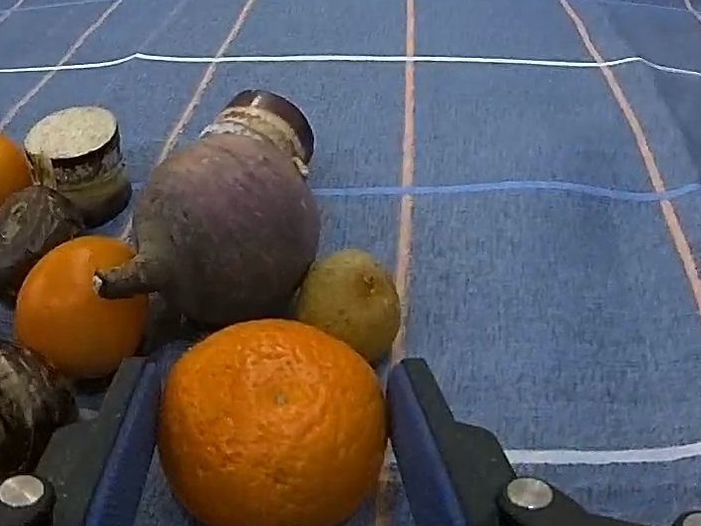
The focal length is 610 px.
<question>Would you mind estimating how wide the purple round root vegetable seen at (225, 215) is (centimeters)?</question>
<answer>~4.3 centimeters</answer>
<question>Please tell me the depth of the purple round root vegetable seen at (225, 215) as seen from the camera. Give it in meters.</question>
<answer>~0.137 meters</answer>
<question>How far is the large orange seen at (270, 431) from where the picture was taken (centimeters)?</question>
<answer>~10.2 centimeters</answer>
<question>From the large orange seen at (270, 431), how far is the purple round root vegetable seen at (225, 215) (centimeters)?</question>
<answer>~5.2 centimeters</answer>
